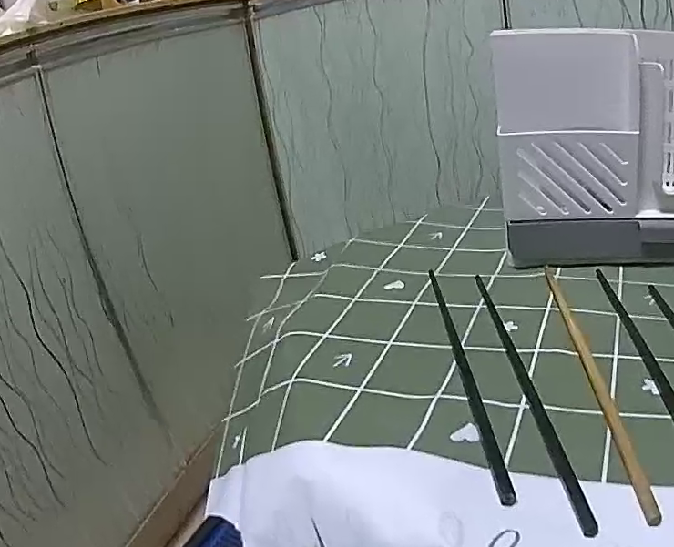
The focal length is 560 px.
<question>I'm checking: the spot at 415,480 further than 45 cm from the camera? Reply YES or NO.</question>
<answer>NO</answer>
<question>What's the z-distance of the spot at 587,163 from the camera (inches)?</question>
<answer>14.9 in</answer>
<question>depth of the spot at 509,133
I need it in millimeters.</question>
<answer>386 mm</answer>
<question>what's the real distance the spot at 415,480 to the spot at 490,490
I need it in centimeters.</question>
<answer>3.6 cm</answer>
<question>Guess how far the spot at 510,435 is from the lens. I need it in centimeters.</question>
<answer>26.7 cm</answer>
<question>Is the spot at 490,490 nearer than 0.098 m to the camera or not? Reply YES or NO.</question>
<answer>NO</answer>
